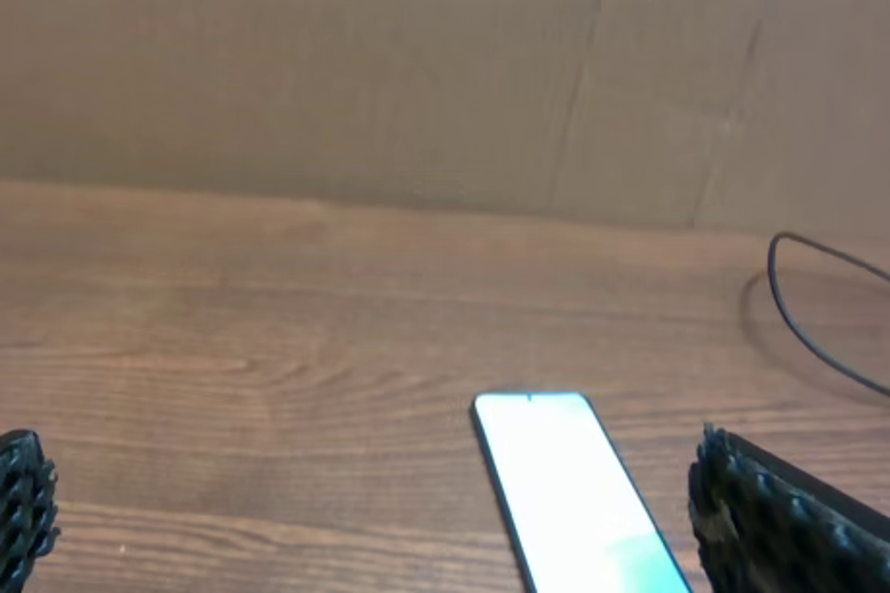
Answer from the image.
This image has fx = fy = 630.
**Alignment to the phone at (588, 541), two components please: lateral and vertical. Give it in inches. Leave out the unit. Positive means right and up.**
(4.6, -7.7)

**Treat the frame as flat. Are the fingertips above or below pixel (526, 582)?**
above

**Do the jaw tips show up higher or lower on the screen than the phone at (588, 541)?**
higher

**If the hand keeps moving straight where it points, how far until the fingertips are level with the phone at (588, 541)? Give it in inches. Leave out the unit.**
5.7

